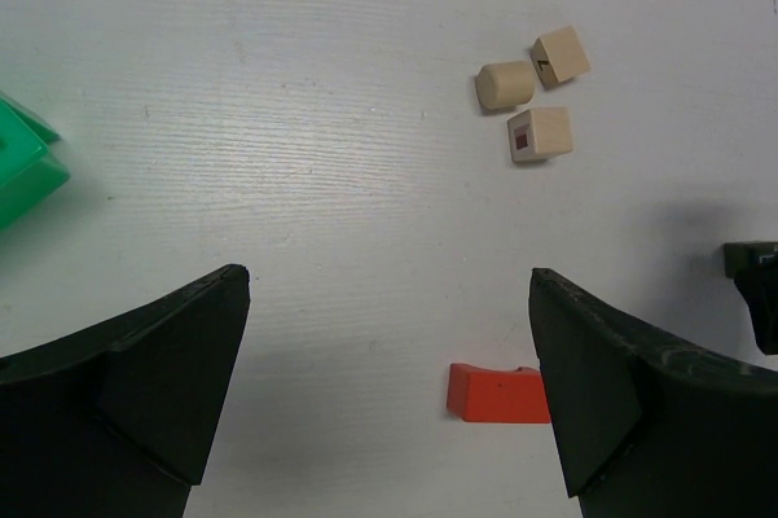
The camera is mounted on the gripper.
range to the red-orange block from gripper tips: 189 mm.
